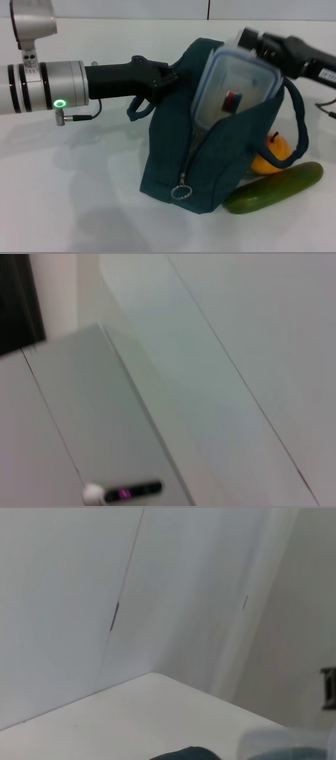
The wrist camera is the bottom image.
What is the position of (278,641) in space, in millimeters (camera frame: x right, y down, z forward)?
(407, 30, 1736)

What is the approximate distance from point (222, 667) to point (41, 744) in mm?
974

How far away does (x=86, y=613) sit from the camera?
1.973 feet

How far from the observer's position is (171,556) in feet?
2.54

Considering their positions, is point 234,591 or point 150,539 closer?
point 150,539

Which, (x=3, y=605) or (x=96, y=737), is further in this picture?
(x=96, y=737)

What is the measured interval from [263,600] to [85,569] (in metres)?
1.18

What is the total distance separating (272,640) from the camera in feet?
5.73

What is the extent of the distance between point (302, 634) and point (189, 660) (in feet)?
2.44

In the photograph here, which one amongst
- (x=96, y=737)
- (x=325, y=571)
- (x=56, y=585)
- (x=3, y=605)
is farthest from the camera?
(x=325, y=571)

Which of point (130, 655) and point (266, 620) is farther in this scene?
point (266, 620)

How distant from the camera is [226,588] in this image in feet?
3.79

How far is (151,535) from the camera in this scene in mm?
686

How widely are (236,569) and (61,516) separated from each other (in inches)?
29.19

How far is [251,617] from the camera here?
159.1 centimetres

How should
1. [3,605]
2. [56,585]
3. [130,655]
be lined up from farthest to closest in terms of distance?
[130,655] > [56,585] > [3,605]

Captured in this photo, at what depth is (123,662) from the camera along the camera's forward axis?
76.6 cm

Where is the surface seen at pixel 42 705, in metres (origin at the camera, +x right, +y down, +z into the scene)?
(-0.158, 0.090, 0.589)

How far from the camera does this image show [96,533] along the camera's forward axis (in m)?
0.55

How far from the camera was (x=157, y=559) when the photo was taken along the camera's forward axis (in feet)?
2.41

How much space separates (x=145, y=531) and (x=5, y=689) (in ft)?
0.98

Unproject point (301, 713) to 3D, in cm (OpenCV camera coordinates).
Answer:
(48.4, 29.1, 172.6)

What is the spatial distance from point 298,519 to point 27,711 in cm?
136.3
